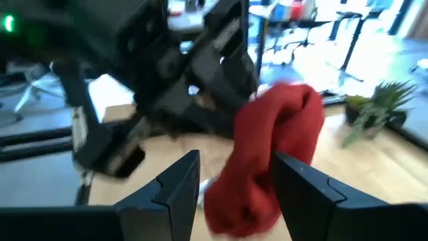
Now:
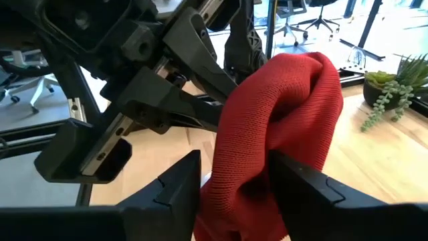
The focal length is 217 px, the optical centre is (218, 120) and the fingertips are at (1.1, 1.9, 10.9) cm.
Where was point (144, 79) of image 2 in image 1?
[171, 92]
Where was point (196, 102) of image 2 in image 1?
[209, 112]
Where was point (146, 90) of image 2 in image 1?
[172, 100]
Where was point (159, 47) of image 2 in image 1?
[181, 68]
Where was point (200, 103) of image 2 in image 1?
[211, 112]
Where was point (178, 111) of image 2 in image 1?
[195, 118]
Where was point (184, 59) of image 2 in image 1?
[203, 79]
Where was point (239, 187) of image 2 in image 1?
[251, 178]
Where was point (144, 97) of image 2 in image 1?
[170, 106]
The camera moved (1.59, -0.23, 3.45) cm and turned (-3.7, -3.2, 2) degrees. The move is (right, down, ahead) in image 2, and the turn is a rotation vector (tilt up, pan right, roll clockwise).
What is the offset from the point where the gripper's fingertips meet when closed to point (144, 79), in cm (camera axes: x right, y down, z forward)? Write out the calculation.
Same point in image 1: (171, 92)
Lens distortion: small
Without the rotation = (171, 92) rotated by (3.7, 3.2, -2) degrees = (182, 79)
Shift in x = 182 - 144 = 38 px
Pixels from centre = 182 - 218 = -36 px
Depth = (focal length * move right - pixels from centre * move ahead) / shift = (217 * 1.59 - (-36) * 3.45) / 38 = (345.03 - (-124.2)) / 38 = 469.23 / 38 = 12.3 cm
Right of the camera = (x - centre x) * depth / focal length = (144 - 218) * 12.3 / 217 = -4.2 cm
Down from the camera = (y - centre y) * depth / focal length = (79 - 120) * 12.3 / 217 = -2.3 cm
Offset = (right, down, depth) - fingertips = (-4.2, -2.3, 12.3) - (1.1, 1.9, 10.9) = (-5.3, -4.2, 1.4) cm
If I closed now, would that point be between the fingertips? no
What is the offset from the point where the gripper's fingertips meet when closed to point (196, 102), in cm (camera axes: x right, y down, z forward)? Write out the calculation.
Same point in image 1: (209, 112)
Lens distortion: small
Without the rotation = (209, 112) rotated by (3.7, 3.2, -2) degrees = (221, 98)
Shift in x = 221 - 196 = 25 px
Pixels from centre = 221 - 218 = 3 px
Depth = (focal length * move right - pixels from centre * move ahead) / shift = (217 * 1.59 - 3 * 3.45) / 25 = (345.03 - 10.35) / 25 = 334.68 / 25 = 13.4 cm
Right of the camera = (x - centre x) * depth / focal length = (196 - 218) * 13.4 / 217 = -1.4 cm
Down from the camera = (y - centre y) * depth / focal length = (102 - 120) * 13.4 / 217 = -1.1 cm
Offset = (right, down, depth) - fingertips = (-1.4, -1.1, 13.4) - (1.1, 1.9, 10.9) = (-2.5, -3.0, 2.5) cm
If I closed now, would that point be between the fingertips? no
